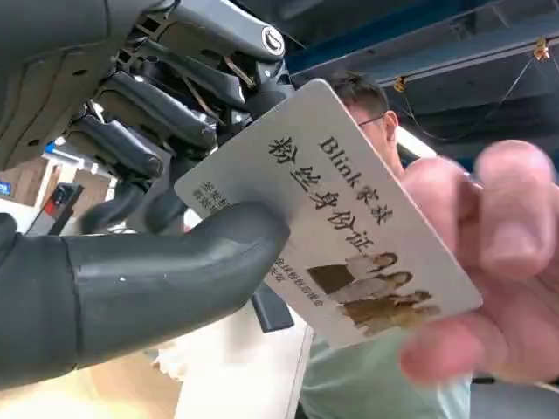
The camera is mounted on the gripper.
Taking depth into account, the surface at <241, 330> and the surface at <221, 379> are 2.8 inches apart.
The distance between the lens and the surface at <241, 330> is 21.3 inches.
Of the pair the surface at <305, 361> and the surface at <194, 391>, the one farther out is the surface at <305, 361>.
The scene depth at the surface at <258, 398> is 22.2 inches.
The z-distance from the camera to the surface at <249, 340> is 21.6 inches.
Along the camera's viewing axis, the surface at <221, 379> is 20.6 inches out.
